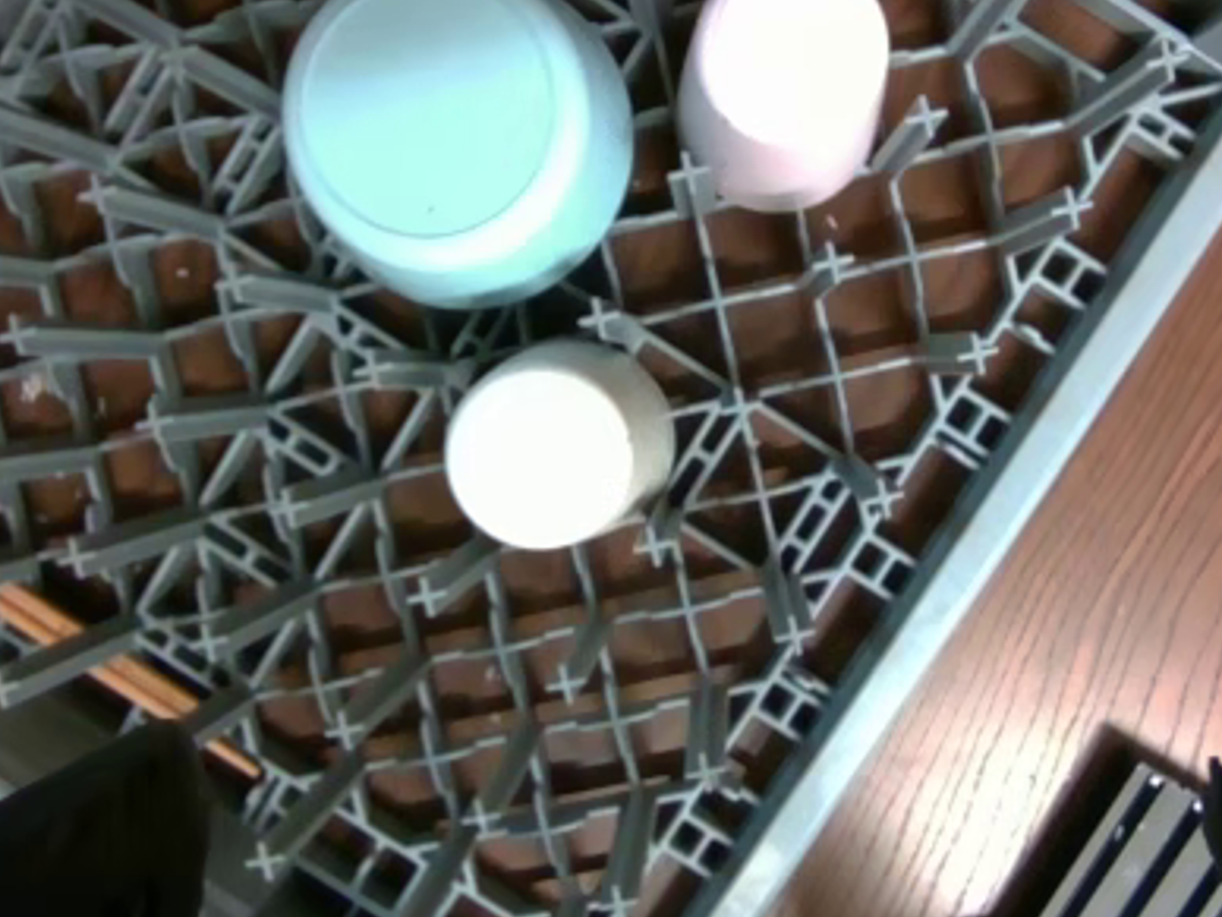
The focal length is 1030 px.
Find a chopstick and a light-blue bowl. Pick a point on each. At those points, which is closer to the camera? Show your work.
Chopstick: at (33, 619), depth ≈ 41.3 cm
Light-blue bowl: at (455, 89), depth ≈ 31.8 cm
Depths: 31.8 < 41.3
Answer: light-blue bowl
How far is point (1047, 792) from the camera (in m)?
0.425
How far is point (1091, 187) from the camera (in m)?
0.387
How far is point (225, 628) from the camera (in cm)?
40.4
